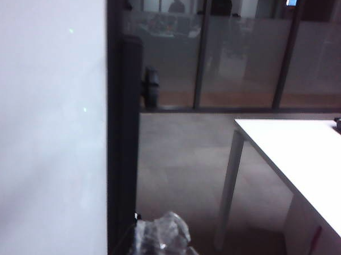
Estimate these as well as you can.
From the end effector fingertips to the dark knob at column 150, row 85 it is 19.1 centimeters.
